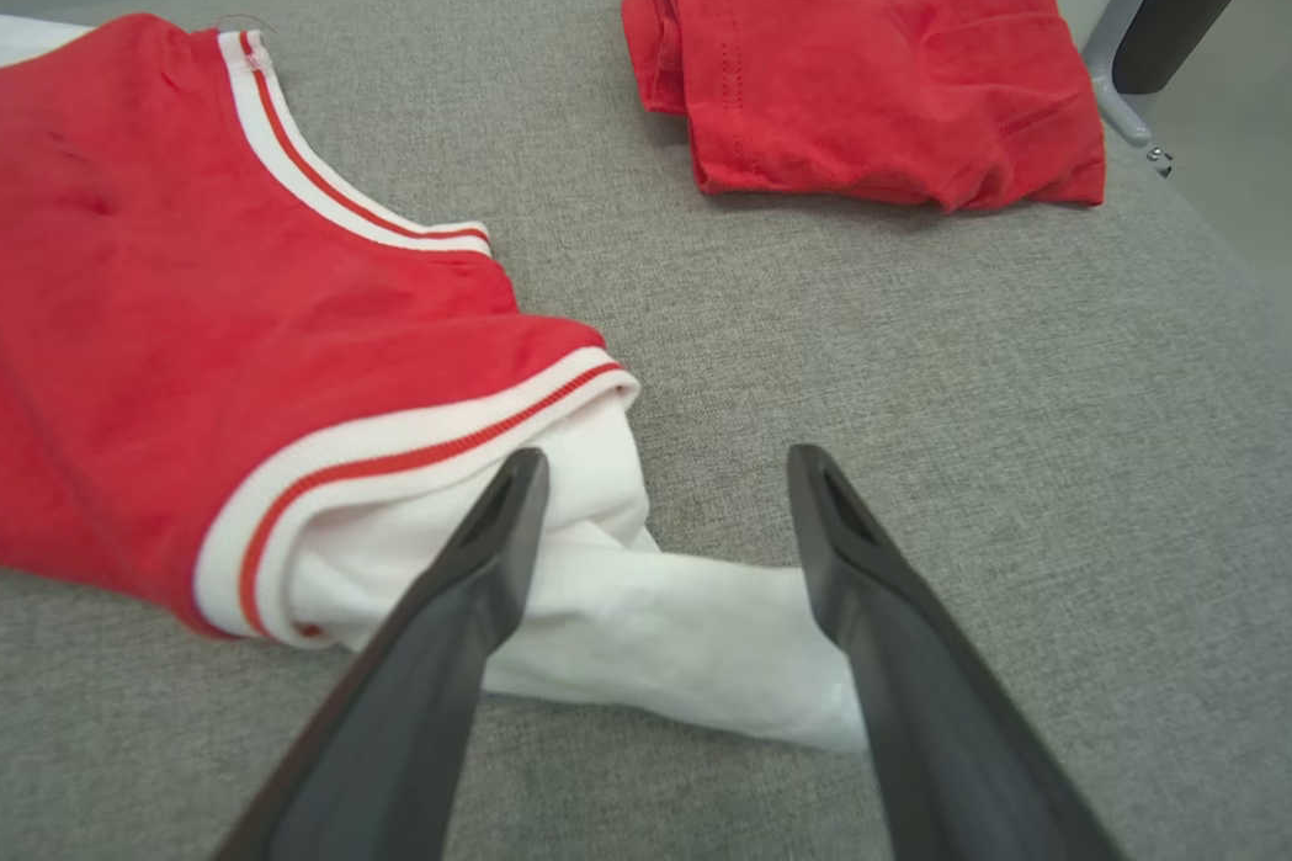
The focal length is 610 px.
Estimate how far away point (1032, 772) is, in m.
0.06
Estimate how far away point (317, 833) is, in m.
0.05
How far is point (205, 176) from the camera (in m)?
0.17
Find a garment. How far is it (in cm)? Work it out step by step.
Pixel: (871, 86)
Opposite edges: (639, 92), (1091, 92)
Span in pixels = 1091 - 639 = 452 px
Actual span ≈ 14.8 cm
Distance = focal length × actual span / span in pixels = 610 × 14.8 / 452 = 20.0 cm
